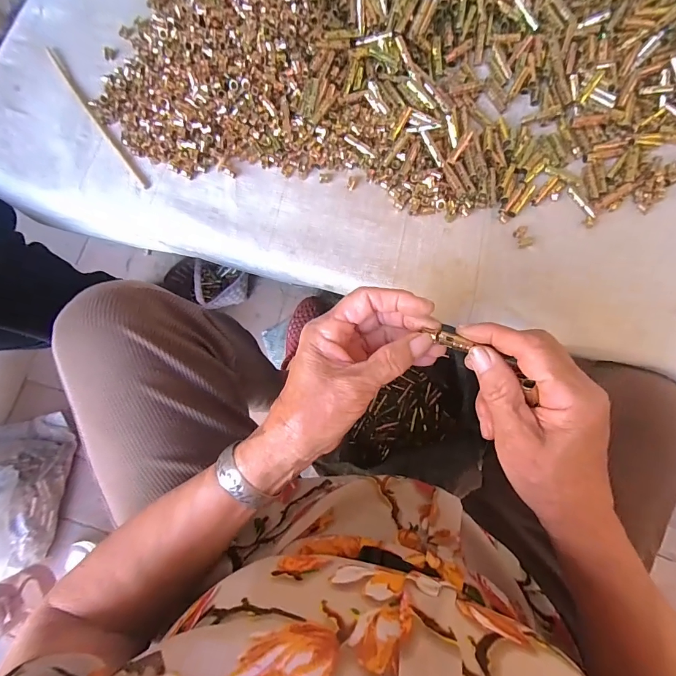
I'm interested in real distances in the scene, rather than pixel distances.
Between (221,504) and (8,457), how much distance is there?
0.70 meters

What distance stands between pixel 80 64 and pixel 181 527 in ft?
1.65

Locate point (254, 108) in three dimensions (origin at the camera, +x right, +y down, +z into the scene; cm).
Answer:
(-8.6, -23.6, 39.0)

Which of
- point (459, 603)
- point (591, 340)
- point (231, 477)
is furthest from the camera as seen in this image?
point (591, 340)

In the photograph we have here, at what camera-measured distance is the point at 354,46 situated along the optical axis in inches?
15.88

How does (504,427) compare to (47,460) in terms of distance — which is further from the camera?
(47,460)

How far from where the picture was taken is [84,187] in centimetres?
39.7

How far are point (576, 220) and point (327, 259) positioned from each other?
25.6cm

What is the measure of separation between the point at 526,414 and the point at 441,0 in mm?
439

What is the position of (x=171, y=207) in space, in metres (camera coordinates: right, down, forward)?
(-0.171, -0.135, 0.390)

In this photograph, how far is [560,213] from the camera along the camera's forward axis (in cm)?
38.7

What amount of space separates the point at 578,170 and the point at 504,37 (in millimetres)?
176

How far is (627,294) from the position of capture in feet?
1.19

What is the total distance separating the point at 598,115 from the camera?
401mm

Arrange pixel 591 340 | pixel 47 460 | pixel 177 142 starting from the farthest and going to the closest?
1. pixel 47 460
2. pixel 177 142
3. pixel 591 340

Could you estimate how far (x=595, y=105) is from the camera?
0.41m

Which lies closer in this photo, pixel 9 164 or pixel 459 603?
pixel 459 603

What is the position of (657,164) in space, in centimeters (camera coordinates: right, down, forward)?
(33.1, -18.0, 39.3)

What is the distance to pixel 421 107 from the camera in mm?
403

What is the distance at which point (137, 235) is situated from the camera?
41.0 centimetres

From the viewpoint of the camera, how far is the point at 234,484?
0.849 feet

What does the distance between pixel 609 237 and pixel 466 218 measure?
0.14 metres

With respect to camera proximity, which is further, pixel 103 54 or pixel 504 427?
pixel 103 54
